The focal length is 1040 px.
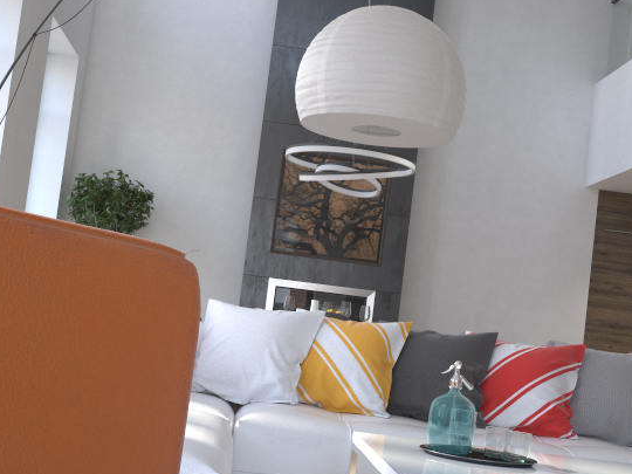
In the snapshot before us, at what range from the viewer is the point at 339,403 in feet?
13.9

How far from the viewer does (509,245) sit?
33.5 ft

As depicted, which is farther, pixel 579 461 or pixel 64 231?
pixel 579 461

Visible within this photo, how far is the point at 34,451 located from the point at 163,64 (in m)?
9.70

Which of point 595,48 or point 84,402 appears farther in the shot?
point 595,48

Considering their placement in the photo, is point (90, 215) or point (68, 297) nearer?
point (68, 297)

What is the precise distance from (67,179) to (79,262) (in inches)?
367

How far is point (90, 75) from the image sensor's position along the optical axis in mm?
10089

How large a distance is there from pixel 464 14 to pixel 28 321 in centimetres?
1009

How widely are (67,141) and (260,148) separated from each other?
1.78 metres

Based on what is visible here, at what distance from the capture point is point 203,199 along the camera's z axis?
10.1 meters

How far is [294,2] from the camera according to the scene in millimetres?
9954

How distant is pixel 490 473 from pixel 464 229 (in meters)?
7.74

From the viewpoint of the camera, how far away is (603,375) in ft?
14.6

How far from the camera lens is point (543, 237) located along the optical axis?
10255 mm

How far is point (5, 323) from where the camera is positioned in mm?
684

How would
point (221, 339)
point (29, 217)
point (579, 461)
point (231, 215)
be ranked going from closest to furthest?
1. point (29, 217)
2. point (579, 461)
3. point (221, 339)
4. point (231, 215)

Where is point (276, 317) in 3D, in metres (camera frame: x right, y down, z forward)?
(-0.17, 0.34, 4.39)

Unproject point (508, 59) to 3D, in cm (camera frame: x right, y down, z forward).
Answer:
(192, -177, 1038)

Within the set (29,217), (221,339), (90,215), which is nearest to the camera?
(29,217)

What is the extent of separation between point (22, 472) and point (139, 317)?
157mm

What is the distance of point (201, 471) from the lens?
2.30m

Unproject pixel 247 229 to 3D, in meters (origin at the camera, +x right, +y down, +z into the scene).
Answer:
(-0.66, -0.07, 10.06)
